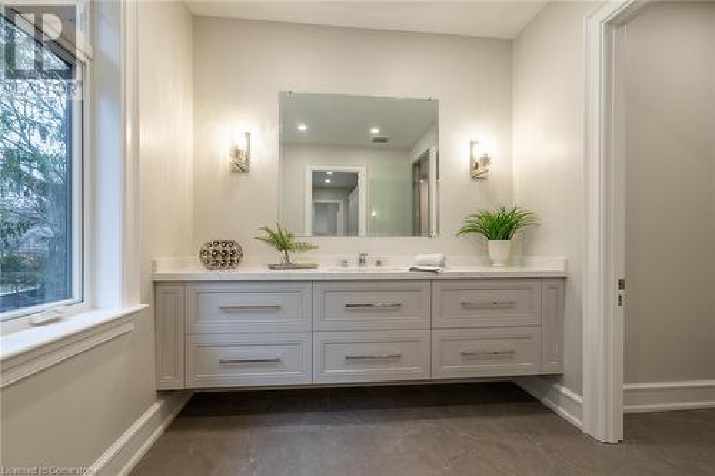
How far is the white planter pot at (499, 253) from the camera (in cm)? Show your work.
Edges: (499, 240), (499, 267)
Physical size ≈ 18.7 cm
Size in the image = 267 - 240 = 27 px
Focal length ≈ 330 px
Depth = focal length × physical size / size in the image = 330 × 18.7 / 27 = 228.6 cm
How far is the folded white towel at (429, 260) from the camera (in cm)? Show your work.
Edges: (414, 259), (445, 260)
Physical size ≈ 19.8 cm
Size in the image = √((445 - 414)² + (260 - 259)²) = 31 px
Depth = focal length × physical size / size in the image = 330 × 19.8 / 31 = 210.8 cm
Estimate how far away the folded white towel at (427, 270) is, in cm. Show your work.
Edges: (408, 267), (442, 270)
Physical size ≈ 19.5 cm
Size in the image = √((442 - 408)² + (270 - 267)²) = 34 px
Depth = focal length × physical size / size in the image = 330 × 19.5 / 34 = 189.3 cm
